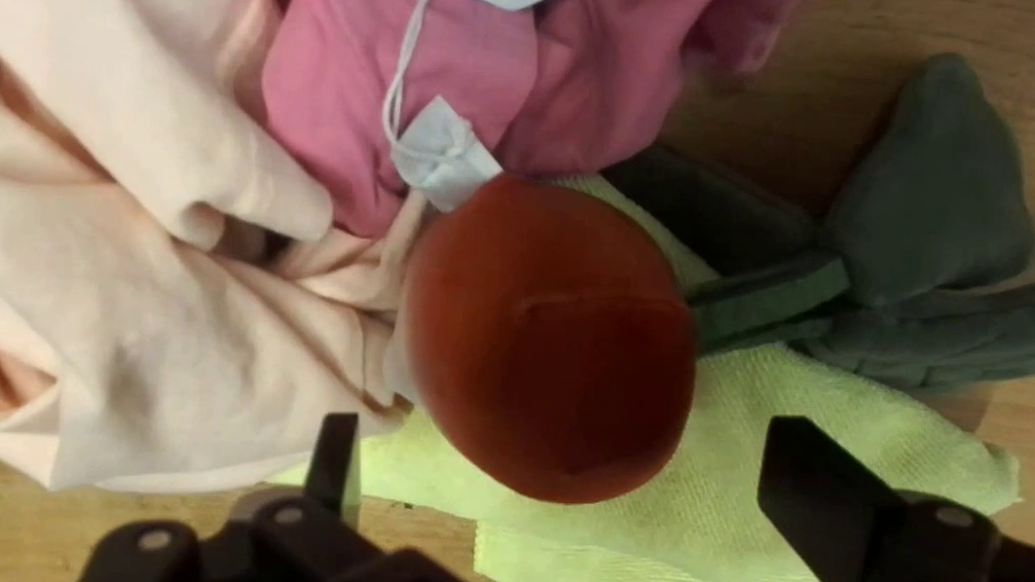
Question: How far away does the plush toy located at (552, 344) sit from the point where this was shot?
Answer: 15.8 cm

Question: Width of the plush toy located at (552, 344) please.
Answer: 6.7 cm

